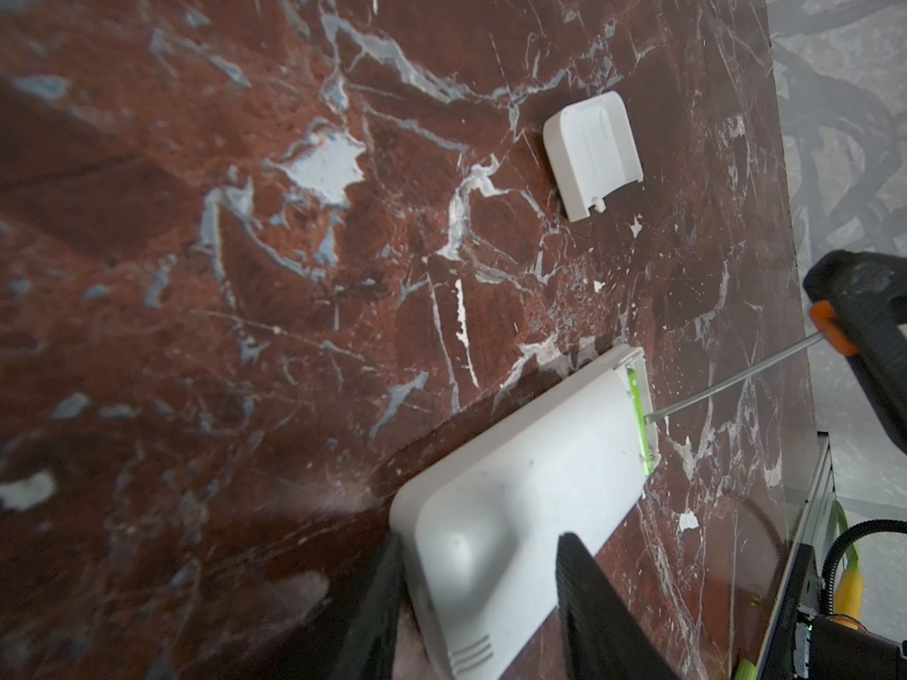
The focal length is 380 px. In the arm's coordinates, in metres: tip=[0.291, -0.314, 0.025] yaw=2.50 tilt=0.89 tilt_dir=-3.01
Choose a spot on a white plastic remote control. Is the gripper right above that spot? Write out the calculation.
White plastic remote control: at (526, 500)
Going straight down, the gripper lands at: (474, 559)
Gap right in the picture ≈ 0.019 m
Gap up in the picture ≈ 0.010 m
Picture right, in the arm's axes = (cos(yaw), sin(yaw)) = (cos(2.50), sin(2.50)) = (-0.801, 0.598)
Picture up, in the arm's axes = (-sin(yaw), cos(yaw)) = (-0.598, -0.801)
Move = gap right × picture right + gap up × picture up = 0.019 × (-0.801, 0.598) + 0.010 × (-0.598, -0.801) = (-0.021, 0.003) m
New position = tip + move = (0.291, -0.314) + (-0.021, 0.003) = (0.270, -0.311) m
Distance to move = √((-0.021)² + 0.003²) = 0.021 m
Lined up (within 0.02 m)? 0.021 ≥ 0.02, so no
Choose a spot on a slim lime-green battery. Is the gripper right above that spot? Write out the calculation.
Slim lime-green battery: at (639, 417)
Going straight down, the gripper lands at: (474, 559)
Gap right in the picture ≈ 0.087 m
Gap up in the picture ≈ 0.027 m
Picture right, in the arm's axes = (cos(yaw), sin(yaw)) = (cos(2.50), sin(2.50)) = (-0.801, 0.598)
Picture up, in the arm's axes = (-sin(yaw), cos(yaw)) = (-0.598, -0.801)
Move = gap right × picture right + gap up × picture up = 0.087 × (-0.801, 0.598) + 0.027 × (-0.598, -0.801) = (-0.086, 0.030) m
New position = tip + move = (0.291, -0.314) + (-0.086, 0.030) = (0.205, -0.284) m
Distance to move = √((-0.086)² + 0.030²) = 0.091 m
Lined up (within 0.02 m)? 0.091 ≥ 0.02, so no
